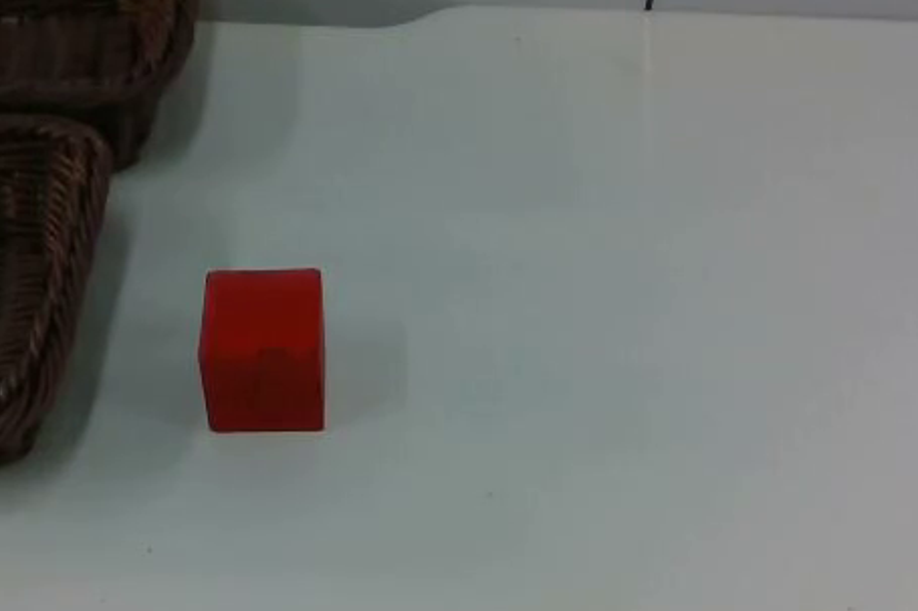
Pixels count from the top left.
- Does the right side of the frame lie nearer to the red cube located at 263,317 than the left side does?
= no
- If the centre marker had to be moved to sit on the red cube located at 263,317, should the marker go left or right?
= left
